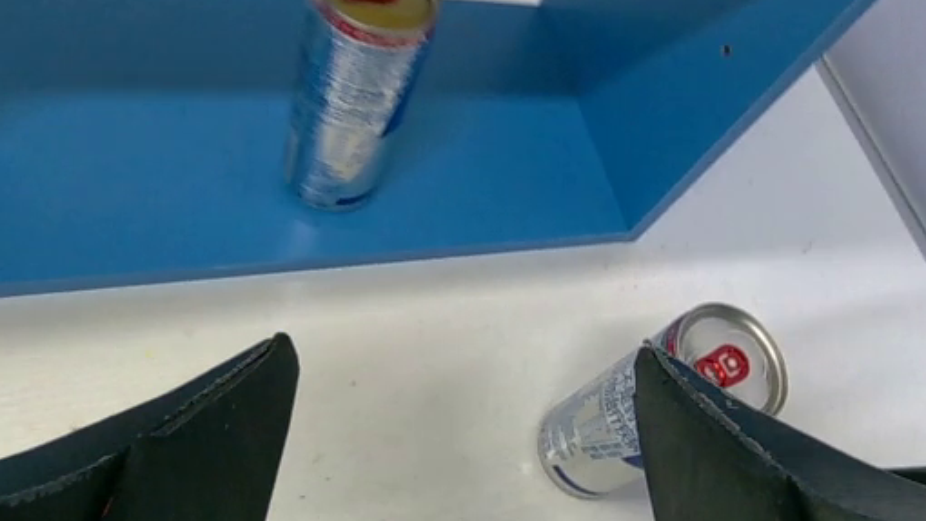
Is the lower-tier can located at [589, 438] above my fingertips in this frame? No.
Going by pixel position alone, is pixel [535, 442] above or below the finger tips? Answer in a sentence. In the photo, pixel [535, 442] is below the finger tips.
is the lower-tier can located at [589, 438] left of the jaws No.
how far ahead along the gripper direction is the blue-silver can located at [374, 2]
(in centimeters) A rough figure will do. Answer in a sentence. Only counting the approach direction, the blue-silver can located at [374, 2] is forward of the fingertip plane by 18 centimeters.
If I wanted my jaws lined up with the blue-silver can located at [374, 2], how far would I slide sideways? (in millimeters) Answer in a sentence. In the left-right direction, the blue-silver can located at [374, 2] is displaced from the claw by 43 millimeters to the left.
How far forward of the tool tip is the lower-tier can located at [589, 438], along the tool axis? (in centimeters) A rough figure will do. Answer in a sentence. The remaining forward travel before the fingers are even with the lower-tier can located at [589, 438] is 7 centimeters.
